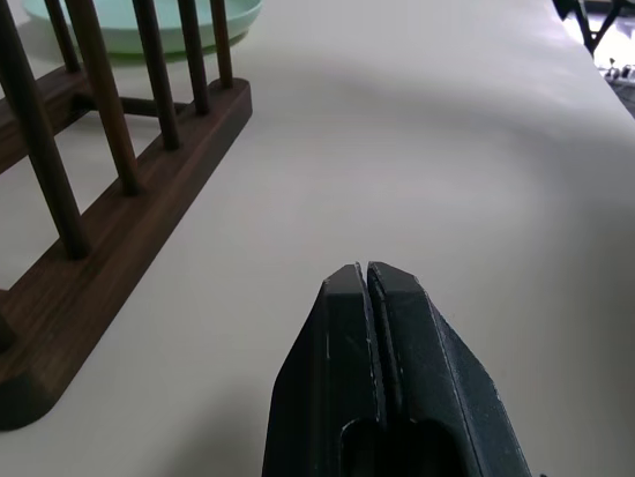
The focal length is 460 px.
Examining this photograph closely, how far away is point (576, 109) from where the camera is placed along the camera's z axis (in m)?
0.305

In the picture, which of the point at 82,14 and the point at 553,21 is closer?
the point at 82,14

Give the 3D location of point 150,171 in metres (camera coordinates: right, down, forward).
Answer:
(-0.071, -0.029, 0.196)

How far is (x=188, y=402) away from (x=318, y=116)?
196mm

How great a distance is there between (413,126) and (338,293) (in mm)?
215

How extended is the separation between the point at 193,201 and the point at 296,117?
0.100 m

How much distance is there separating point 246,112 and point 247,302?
145mm

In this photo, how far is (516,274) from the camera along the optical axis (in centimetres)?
17.6

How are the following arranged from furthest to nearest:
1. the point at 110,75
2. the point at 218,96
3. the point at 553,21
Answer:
1. the point at 553,21
2. the point at 218,96
3. the point at 110,75

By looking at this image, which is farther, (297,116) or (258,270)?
(297,116)

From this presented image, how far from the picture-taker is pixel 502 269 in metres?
0.178

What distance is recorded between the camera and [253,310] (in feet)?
0.523

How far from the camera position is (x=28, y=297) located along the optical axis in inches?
5.48

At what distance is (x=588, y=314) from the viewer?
16.1 cm

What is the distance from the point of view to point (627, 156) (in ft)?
0.841

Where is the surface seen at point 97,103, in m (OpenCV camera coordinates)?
(-0.076, -0.047, 0.159)

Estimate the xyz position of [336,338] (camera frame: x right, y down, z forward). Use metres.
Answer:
(0.003, 0.015, 0.070)

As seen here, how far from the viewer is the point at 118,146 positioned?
16.8 cm

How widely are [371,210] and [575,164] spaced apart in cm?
12.7

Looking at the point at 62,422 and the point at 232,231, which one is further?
the point at 232,231

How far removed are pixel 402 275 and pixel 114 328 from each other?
0.108 metres

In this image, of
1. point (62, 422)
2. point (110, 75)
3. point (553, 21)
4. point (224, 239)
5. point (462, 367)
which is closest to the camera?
point (462, 367)

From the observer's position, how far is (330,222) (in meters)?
0.199
